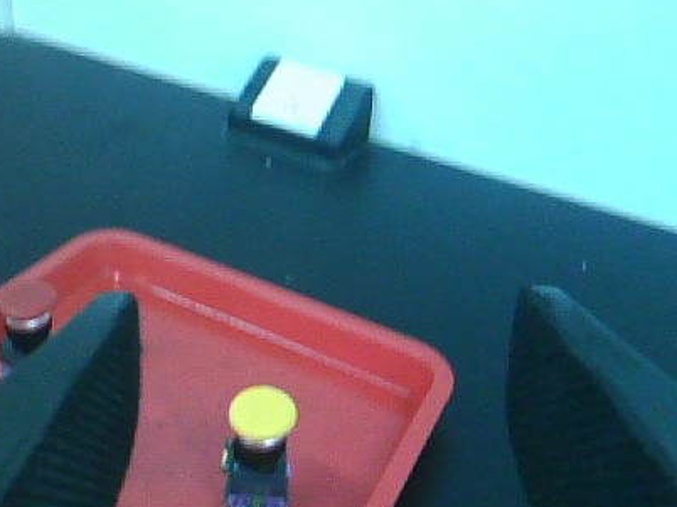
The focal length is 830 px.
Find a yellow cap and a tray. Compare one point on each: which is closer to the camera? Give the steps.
Yellow cap: pixel (261, 411), depth ≈ 47.5 cm
Tray: pixel (223, 329), depth ≈ 65.1 cm
Comparison: 47.5 < 65.1
Closer to the camera: yellow cap
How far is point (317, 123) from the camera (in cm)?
93.2
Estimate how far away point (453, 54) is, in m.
0.910
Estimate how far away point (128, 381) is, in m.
0.111
